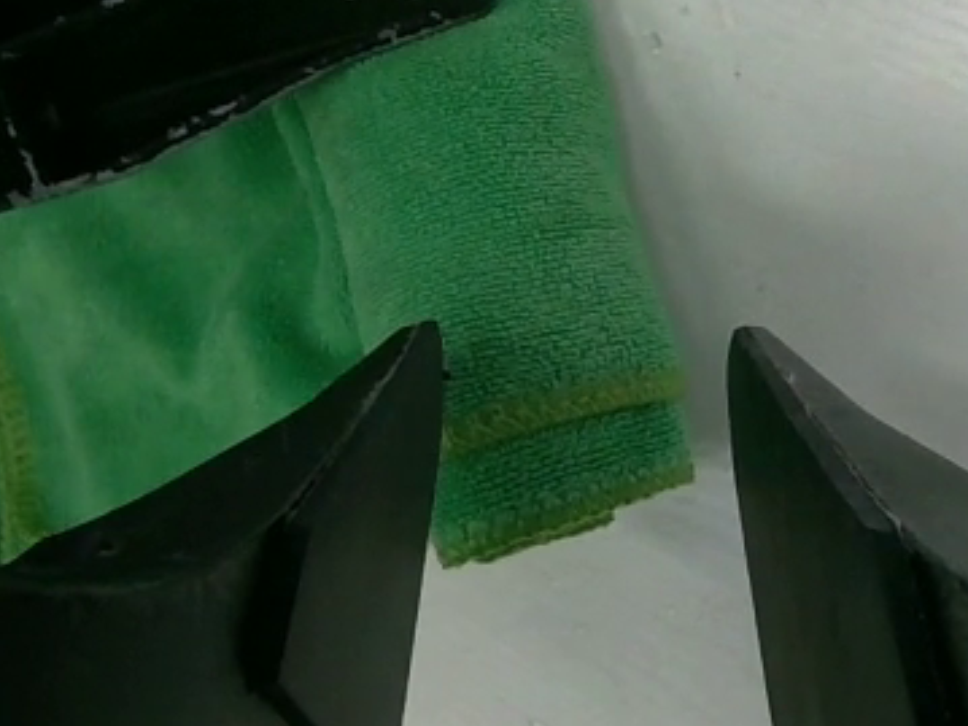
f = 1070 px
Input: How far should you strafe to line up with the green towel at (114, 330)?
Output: 10.2 centimetres to the left
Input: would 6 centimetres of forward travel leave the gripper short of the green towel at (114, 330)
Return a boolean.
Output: false
